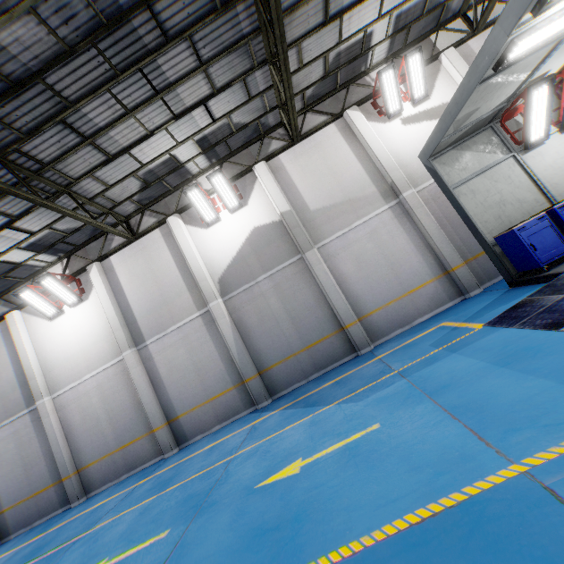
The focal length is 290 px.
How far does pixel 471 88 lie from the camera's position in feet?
18.7

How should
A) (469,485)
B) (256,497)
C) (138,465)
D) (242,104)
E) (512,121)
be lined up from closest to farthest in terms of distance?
(469,485), (256,497), (512,121), (242,104), (138,465)

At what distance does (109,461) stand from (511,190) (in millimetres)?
16021

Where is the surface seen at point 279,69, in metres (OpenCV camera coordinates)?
(-0.09, -6.49, 8.69)

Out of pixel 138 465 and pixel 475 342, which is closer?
pixel 475 342

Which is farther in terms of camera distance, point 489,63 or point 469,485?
point 489,63

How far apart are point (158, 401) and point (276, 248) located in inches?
285

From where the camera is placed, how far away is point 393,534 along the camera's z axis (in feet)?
7.43

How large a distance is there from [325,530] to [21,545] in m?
12.0

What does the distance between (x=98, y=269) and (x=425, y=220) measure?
12582 millimetres

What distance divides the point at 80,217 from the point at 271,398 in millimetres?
8680

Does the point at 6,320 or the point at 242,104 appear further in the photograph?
the point at 6,320

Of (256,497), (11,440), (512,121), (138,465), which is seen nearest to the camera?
(256,497)

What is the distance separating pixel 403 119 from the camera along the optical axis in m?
10.6

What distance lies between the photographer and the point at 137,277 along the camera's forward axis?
11451 millimetres

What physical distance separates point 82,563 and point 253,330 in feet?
22.3

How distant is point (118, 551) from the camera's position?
466 centimetres

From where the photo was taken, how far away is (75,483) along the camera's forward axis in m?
10.7

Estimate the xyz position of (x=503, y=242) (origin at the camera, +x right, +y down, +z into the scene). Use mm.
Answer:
(5612, -1000, 7276)

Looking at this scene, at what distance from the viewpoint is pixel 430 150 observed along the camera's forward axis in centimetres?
789

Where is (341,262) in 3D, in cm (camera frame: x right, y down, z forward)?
(215, -71, 1034)

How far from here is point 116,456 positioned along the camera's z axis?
35.2 ft

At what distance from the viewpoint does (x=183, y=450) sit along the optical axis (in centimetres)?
1001
